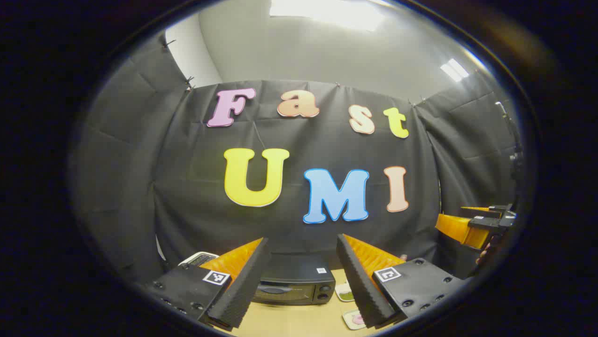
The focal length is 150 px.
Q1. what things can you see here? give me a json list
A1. ["decorative letters", "dark curtain", "toaster oven", "gripper fingers", "square markers", "table", "ceiling light"]

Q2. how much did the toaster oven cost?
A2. i can't tell what the oven cost from a photo.

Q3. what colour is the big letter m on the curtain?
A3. it's blue

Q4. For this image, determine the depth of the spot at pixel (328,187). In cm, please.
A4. Approximately 74.7 centimeters

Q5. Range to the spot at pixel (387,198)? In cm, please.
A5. Approximately 76.3 centimeters

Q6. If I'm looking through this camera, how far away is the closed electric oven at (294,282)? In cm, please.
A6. Approximately 34.7 centimeters

